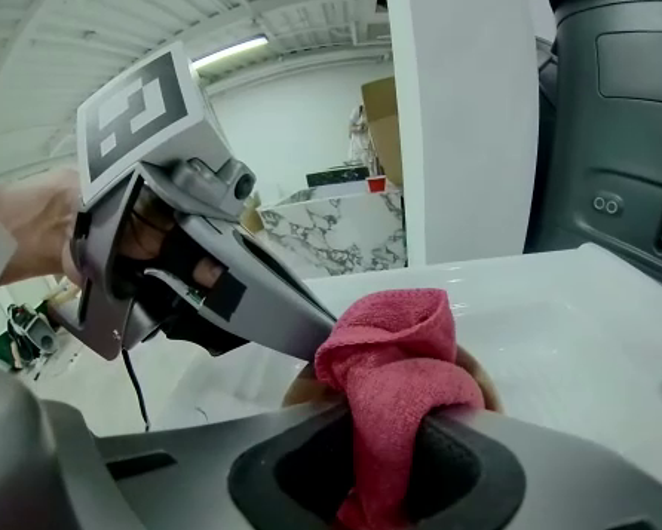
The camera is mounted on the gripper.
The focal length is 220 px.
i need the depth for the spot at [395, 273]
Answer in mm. 229 mm
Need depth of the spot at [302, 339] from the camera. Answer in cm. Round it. 12 cm
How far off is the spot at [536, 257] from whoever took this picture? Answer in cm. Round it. 19 cm
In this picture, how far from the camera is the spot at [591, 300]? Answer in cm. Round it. 13 cm
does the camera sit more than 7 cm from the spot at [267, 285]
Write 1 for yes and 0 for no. 1
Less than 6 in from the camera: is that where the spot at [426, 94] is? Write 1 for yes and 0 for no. 0
